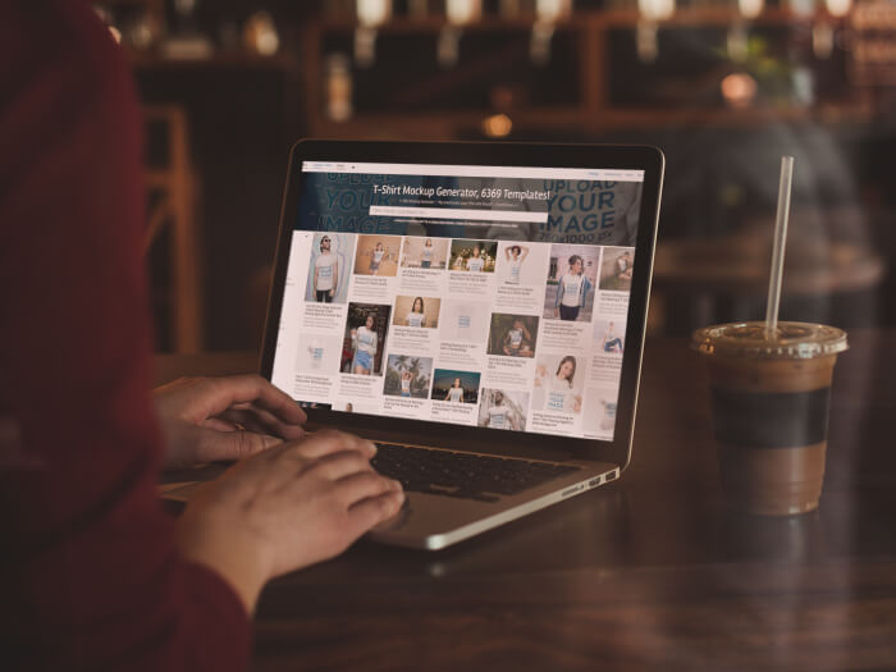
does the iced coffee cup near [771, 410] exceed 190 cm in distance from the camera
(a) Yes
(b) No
b

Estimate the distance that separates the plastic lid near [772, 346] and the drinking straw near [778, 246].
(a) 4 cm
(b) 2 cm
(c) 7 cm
c

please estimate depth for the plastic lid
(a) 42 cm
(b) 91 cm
b

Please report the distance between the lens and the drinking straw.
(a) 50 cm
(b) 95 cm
b

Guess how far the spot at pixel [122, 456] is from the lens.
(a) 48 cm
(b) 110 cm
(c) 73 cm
c

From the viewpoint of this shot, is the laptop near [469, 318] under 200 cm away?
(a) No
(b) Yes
b

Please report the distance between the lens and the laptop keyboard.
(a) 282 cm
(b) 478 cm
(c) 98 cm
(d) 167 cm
c

